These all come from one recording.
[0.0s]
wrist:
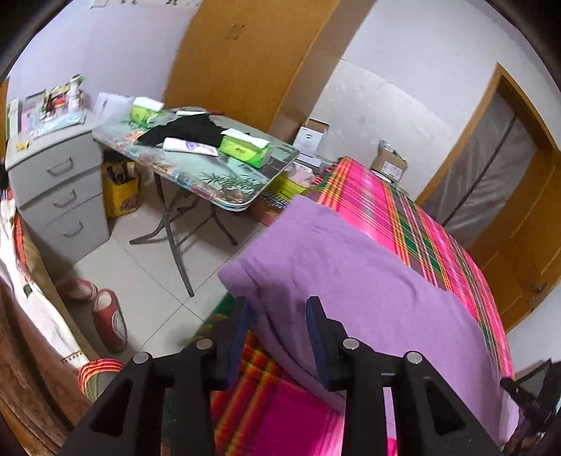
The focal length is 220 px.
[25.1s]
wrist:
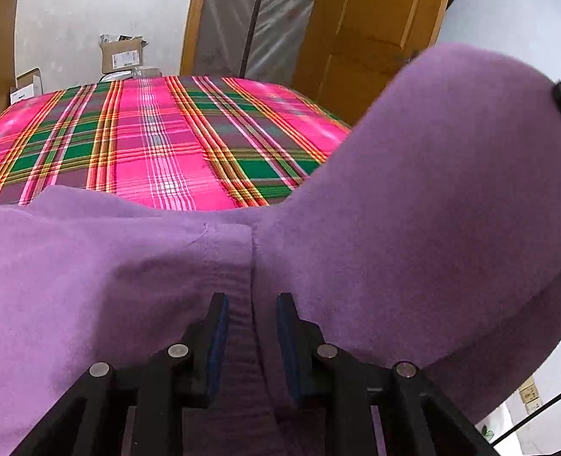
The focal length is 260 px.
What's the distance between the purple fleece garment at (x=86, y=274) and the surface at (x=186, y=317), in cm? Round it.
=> 6
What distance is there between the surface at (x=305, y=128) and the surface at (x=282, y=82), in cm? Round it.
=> 156
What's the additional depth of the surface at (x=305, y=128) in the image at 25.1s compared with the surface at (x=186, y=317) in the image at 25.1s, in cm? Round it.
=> 31
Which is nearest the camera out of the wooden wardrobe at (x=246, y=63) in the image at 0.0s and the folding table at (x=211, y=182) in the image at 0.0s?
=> folding table
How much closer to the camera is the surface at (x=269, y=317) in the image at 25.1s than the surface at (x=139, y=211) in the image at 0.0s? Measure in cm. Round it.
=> 86
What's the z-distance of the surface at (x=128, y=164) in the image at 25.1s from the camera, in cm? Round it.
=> 23
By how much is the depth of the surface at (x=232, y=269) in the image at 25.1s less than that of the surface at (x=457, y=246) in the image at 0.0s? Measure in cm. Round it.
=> 43
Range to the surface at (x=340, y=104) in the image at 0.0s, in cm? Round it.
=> 117
